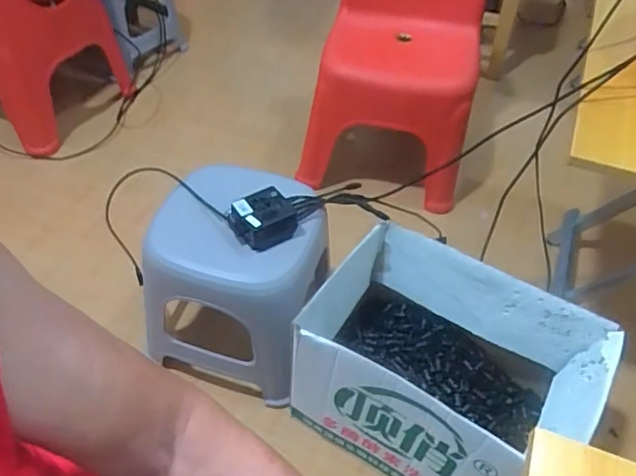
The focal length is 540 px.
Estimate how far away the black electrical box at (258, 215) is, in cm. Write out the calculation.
Opposite edges: (234, 233), (293, 205)
Physical size ≈ 10.0 cm
Size in pixels = sqrt((293 - 234)^2 + (233 - 205)^2) = 65 px
Depth = focal length * physical size / size in pixels = 540 * 10.0 / 65 = 83.1 cm
